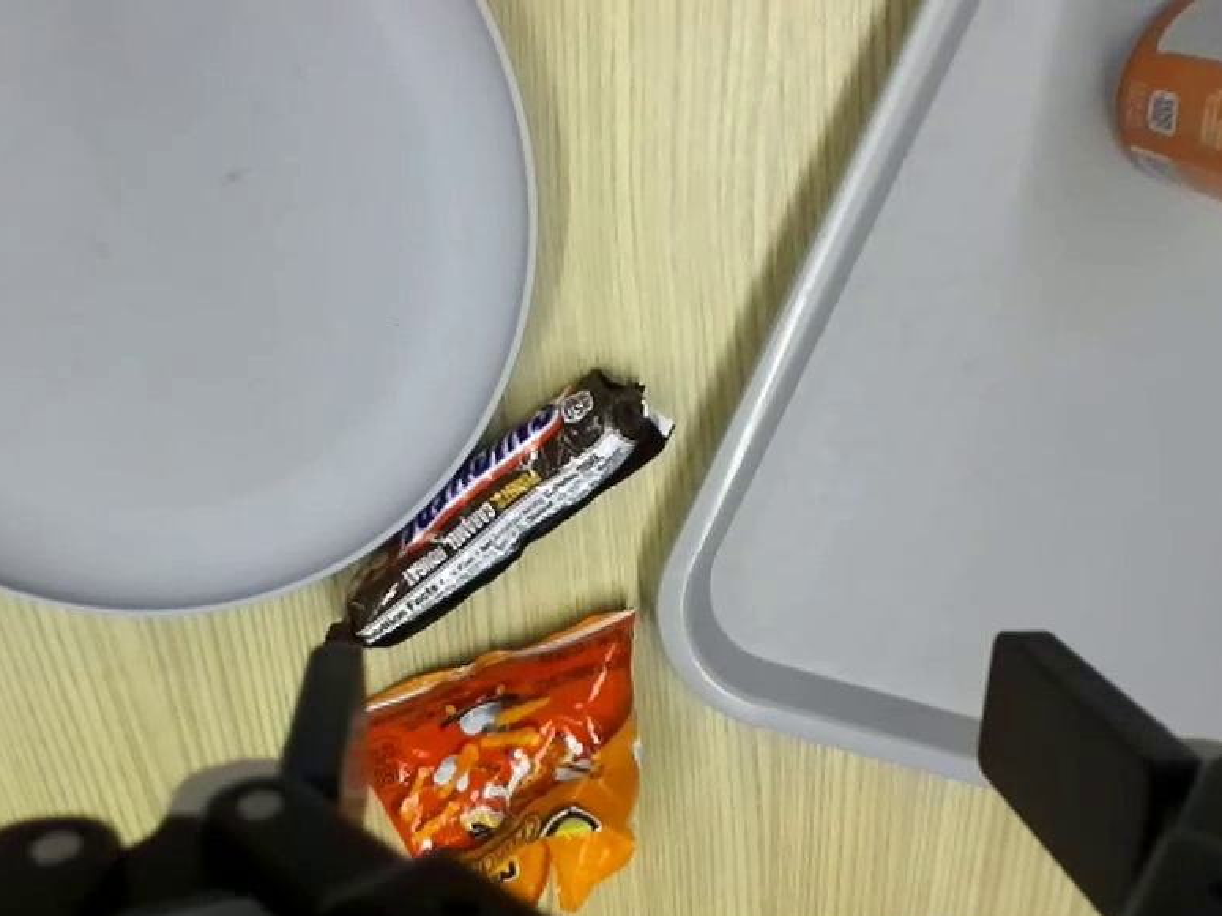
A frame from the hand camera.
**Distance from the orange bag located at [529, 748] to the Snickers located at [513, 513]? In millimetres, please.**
roughly 85 millimetres

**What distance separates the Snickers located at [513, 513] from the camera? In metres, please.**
roughly 0.379 metres

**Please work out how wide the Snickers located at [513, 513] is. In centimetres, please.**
roughly 3.4 centimetres

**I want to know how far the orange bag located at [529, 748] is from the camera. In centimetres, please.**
roughly 40.2 centimetres

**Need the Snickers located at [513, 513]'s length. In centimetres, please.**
roughly 12.5 centimetres

